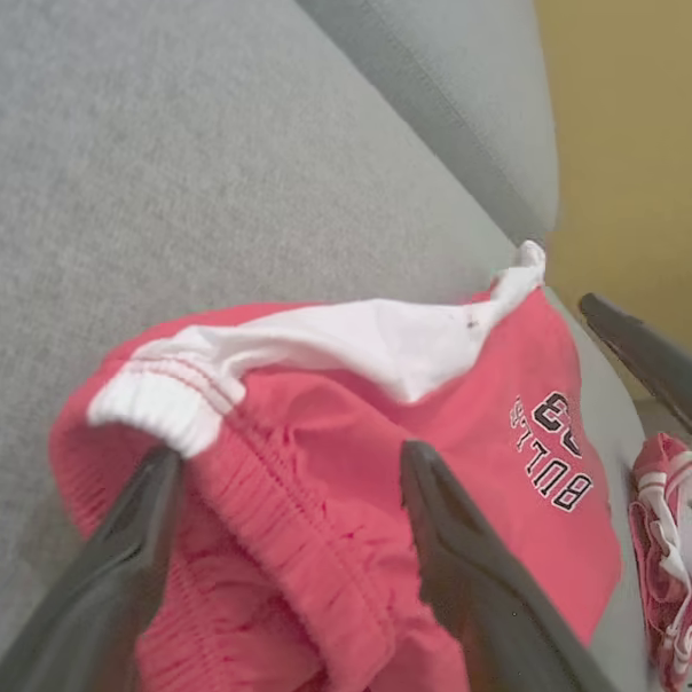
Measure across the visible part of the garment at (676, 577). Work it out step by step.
Real size ≈ 18.3 cm
Edge pixels: (661, 433), (687, 676)
Apparent size = sqrt((687 - 661)^2 + (676 - 433)^2) = 244 px
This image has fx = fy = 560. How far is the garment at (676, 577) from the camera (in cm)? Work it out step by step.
Distance from the camera = focal length * real size / apparent size = 560 * 18.3 / 244 = 42.0 cm
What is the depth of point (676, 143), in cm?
67.8
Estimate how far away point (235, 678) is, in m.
0.117
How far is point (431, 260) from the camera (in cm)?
28.4
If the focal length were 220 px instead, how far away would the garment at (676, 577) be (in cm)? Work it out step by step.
Distance from the camera = focal length * real size / apparent size = 220 * 18.3 / 244 = 16.5 cm
